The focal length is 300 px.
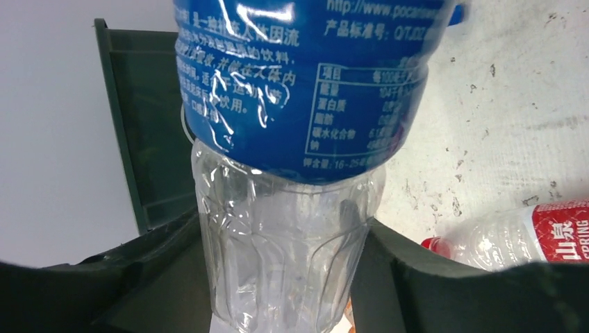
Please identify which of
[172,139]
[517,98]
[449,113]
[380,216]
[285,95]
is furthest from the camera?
[380,216]

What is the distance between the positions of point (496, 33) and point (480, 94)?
53 mm

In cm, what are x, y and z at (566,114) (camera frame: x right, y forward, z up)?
(20.8, 22.6, 4.2)

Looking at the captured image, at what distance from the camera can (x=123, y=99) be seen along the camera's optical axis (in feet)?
1.331

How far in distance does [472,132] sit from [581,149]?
88 millimetres

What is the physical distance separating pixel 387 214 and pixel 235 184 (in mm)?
403

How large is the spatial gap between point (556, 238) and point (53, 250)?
0.774 meters

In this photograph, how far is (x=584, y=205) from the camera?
191mm

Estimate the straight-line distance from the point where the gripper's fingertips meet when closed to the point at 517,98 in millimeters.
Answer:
237

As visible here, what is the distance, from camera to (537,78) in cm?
23.8

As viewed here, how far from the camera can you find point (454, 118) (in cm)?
31.4

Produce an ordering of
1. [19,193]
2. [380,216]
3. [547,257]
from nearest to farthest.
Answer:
[547,257], [380,216], [19,193]

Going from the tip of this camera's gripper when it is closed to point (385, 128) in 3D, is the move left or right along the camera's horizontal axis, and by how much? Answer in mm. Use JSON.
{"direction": "right", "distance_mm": 26}

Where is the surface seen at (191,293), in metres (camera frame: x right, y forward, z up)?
(-0.032, 0.095, -0.039)

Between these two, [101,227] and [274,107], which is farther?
[101,227]

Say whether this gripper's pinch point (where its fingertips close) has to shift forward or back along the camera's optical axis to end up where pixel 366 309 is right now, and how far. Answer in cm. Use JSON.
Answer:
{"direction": "back", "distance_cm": 6.0}

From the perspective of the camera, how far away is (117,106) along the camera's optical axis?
0.398m

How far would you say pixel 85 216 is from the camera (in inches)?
24.33

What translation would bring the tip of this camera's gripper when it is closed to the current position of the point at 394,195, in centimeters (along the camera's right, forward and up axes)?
(15.0, 27.8, -1.9)

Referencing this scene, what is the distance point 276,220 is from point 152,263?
0.034 m

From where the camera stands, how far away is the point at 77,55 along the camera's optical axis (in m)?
0.627

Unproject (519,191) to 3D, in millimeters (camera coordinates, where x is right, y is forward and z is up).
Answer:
(205, 268, -19)

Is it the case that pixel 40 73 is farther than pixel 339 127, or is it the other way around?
pixel 40 73

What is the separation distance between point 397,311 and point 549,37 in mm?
272

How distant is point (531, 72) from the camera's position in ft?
0.793

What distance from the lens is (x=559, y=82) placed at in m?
0.226

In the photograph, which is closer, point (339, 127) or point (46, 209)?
point (339, 127)
